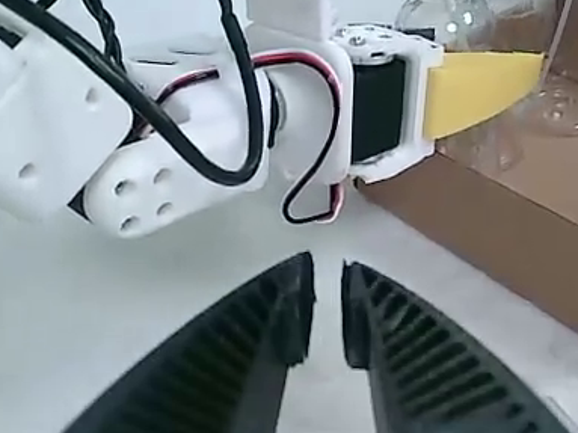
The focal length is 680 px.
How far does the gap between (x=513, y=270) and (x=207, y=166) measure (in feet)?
0.48

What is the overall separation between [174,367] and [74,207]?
71mm

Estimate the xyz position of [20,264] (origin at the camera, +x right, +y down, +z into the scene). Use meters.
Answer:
(-0.114, 0.020, 0.307)

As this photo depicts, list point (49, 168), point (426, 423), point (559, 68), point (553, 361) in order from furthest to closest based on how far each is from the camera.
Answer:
1. point (559, 68)
2. point (553, 361)
3. point (49, 168)
4. point (426, 423)

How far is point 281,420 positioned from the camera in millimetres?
237

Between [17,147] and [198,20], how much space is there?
0.35m

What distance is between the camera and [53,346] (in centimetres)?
27.2

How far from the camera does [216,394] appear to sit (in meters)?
0.10

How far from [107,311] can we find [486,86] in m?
0.17

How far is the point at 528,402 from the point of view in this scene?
0.09 meters

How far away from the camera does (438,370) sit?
101 mm

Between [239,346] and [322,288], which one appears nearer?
[239,346]

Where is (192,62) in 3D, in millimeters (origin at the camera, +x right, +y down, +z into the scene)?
(-27, -43, 190)

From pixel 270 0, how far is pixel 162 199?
0.07 metres

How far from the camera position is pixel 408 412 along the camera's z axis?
0.302ft

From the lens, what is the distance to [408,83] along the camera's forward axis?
8.18 inches

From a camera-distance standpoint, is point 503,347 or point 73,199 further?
point 503,347

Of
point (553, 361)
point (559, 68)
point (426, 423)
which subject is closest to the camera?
point (426, 423)

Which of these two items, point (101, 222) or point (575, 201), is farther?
point (575, 201)

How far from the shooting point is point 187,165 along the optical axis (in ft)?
0.55

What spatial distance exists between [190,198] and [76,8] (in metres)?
0.36

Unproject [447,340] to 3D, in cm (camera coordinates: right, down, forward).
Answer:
(2.6, 2.0, 10.9)

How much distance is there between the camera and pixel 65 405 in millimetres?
251
